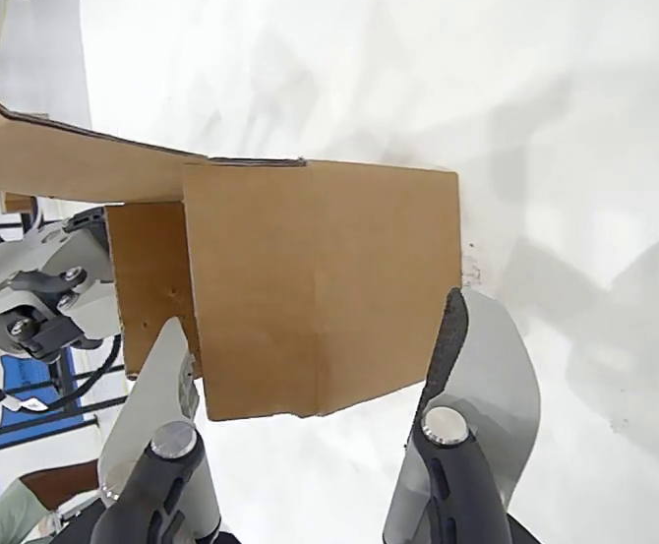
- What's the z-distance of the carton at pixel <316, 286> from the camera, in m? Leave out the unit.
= 0.131
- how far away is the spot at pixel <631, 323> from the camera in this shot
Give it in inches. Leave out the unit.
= 5.7
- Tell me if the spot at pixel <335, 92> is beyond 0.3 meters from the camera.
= No.
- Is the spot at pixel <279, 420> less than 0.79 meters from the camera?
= Yes.
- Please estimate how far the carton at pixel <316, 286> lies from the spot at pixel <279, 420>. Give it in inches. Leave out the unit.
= 9.3
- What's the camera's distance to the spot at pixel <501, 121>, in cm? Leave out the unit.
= 17.4
